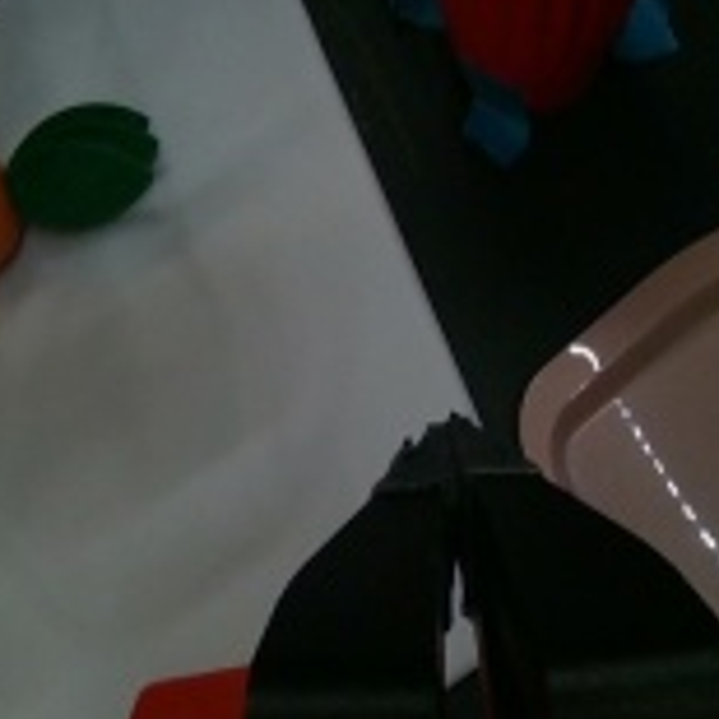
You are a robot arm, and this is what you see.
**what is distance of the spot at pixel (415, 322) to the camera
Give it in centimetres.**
26.7 cm

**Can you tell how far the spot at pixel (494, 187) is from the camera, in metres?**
0.274 m

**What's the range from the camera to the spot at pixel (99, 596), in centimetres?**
26.3 cm

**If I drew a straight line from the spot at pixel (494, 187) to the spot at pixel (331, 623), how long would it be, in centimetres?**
21.3 cm

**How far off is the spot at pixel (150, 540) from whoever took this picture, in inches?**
10.4 in

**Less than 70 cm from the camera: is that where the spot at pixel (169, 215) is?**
Yes

